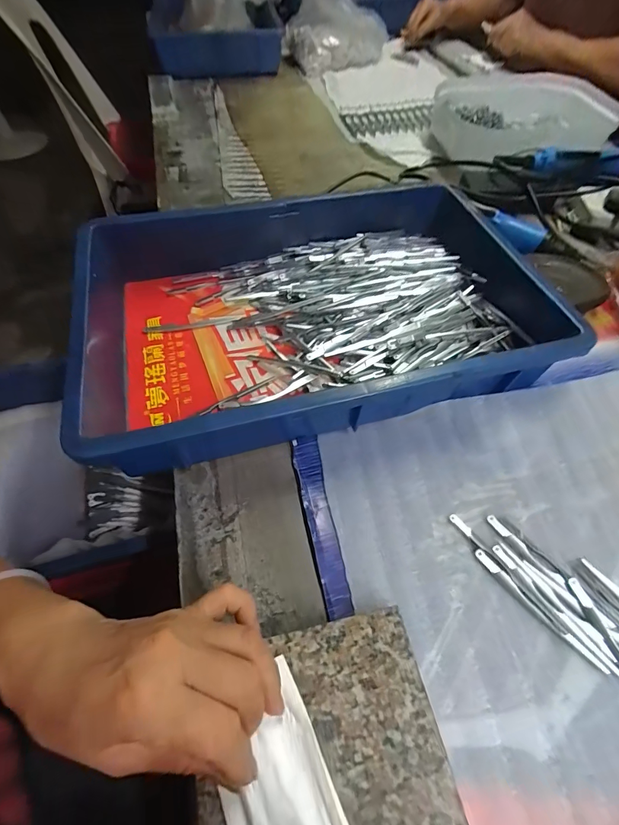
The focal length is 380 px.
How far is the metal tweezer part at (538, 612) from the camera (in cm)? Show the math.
Edge pixels: (483, 549), (609, 675)
Actual size ≈ 12.8 cm
Size in pixels = √((609 - 483)² + (675 - 549)²) = 178 px
Distance = focal length · actual size / size in pixels = 380 · 12.8 / 178 = 27.3 cm
